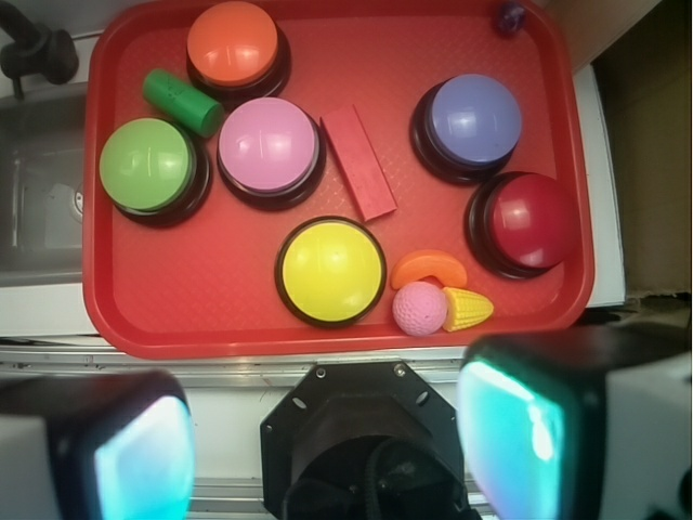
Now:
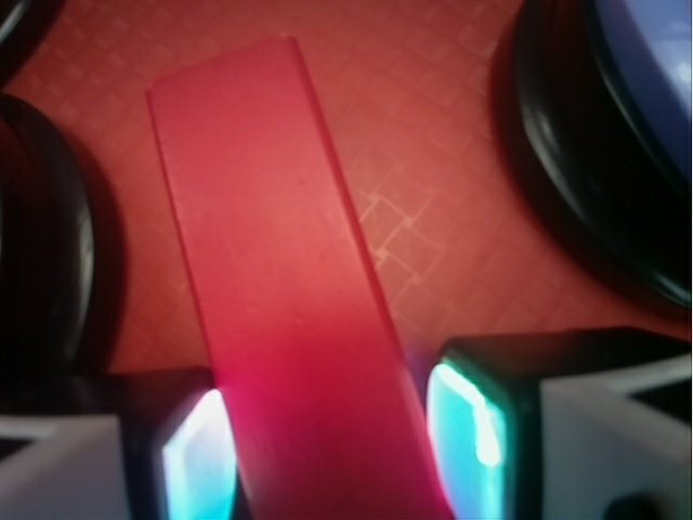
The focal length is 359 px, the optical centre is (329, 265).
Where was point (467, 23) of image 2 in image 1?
[396, 96]
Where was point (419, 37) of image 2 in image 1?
[383, 100]
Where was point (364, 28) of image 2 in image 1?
[368, 97]
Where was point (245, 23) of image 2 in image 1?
[335, 92]
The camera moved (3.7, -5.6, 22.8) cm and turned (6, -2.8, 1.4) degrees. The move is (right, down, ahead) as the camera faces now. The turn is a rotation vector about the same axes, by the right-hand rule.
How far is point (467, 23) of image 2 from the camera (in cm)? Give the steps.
Match in image 1: (396, 96)
Lens distortion: too large to triangulate
Depth by eye: about 7.7 cm
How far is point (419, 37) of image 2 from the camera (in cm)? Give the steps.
Match in image 1: (383, 100)
Lens distortion: too large to triangulate
Depth by eye: about 7.7 cm
